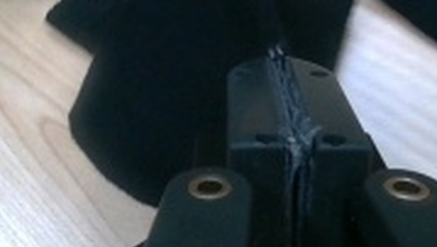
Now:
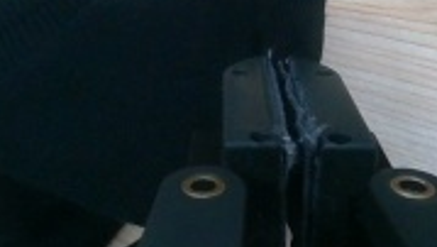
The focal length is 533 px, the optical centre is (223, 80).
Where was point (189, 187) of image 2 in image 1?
on the gripper
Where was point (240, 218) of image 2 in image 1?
on the gripper
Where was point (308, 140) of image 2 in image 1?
on the gripper
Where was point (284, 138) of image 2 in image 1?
on the gripper
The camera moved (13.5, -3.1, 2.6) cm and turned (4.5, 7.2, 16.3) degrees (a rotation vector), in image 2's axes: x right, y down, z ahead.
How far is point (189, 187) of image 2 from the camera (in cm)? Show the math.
Same point in image 1: it moves with the camera, so can't triangulate
Depth by eye: about 7.3 cm
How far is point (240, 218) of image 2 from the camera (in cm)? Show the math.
Same point in image 1: it moves with the camera, so can't triangulate
Depth by eye: about 6.6 cm
